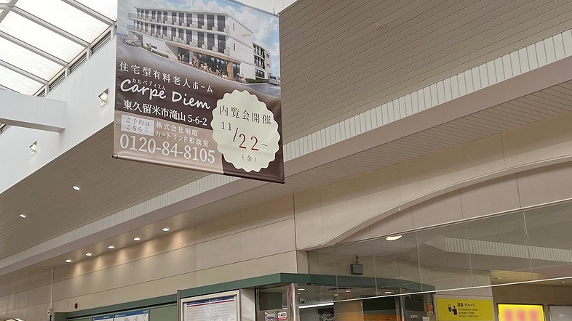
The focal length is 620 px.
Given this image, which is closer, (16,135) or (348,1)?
(348,1)

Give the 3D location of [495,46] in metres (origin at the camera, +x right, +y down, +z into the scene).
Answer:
(2.33, -1.26, 7.08)

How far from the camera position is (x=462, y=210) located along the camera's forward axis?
884cm

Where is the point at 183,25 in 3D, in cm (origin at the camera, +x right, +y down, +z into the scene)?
(-84, -109, 502)

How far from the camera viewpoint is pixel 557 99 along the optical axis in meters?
7.37

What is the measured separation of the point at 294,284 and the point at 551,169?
4.19 metres

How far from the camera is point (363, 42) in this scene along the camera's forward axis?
719cm

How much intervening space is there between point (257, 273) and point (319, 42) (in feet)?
18.2

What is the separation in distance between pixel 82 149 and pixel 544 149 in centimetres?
724

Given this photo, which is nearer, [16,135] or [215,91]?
[215,91]

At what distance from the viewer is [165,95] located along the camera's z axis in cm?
481

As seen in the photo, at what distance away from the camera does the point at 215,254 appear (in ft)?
41.4

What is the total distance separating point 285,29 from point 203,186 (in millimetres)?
4820

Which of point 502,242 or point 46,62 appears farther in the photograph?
point 46,62

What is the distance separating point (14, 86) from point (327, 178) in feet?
23.1

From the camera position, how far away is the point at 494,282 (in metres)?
8.51

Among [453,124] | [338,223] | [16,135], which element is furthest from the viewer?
[16,135]

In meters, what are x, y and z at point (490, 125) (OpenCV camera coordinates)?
(2.60, -0.44, 8.08)

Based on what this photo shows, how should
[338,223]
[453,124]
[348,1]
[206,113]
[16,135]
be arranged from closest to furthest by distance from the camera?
[206,113], [348,1], [453,124], [338,223], [16,135]

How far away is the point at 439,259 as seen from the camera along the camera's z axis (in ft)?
29.3

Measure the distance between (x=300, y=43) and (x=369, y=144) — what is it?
2114 millimetres

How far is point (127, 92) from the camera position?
4597 mm

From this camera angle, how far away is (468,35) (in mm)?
6956
